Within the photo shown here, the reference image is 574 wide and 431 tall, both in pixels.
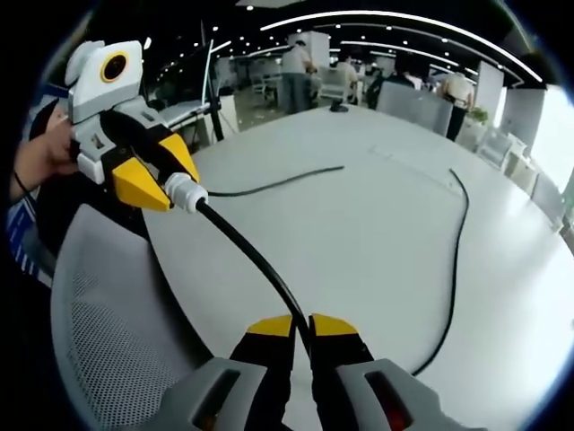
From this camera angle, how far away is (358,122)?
712 mm

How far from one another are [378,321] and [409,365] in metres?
0.08

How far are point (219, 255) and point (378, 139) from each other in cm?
61.2

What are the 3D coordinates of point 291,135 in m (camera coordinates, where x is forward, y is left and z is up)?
(0.595, 0.014, 0.298)

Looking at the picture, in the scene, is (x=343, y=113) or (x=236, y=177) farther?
(x=343, y=113)

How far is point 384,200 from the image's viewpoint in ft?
1.14

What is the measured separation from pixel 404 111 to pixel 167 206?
1.20 metres

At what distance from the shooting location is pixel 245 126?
287.4 cm

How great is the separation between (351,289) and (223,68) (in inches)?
223.09

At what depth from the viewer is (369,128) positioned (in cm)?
65.9

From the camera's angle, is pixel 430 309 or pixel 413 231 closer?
pixel 430 309

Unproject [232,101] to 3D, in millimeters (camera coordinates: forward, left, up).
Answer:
(1590, 645, 1260)

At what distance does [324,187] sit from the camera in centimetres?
38.0

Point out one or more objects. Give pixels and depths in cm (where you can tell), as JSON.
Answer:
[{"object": "gland", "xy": [183, 190], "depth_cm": 10.3}, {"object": "cable", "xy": [250, 254]}]

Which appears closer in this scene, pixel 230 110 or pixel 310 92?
pixel 230 110

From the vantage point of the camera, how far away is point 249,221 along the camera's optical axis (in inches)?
12.67

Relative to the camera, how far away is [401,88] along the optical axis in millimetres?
774

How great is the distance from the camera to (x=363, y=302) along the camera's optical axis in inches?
8.46
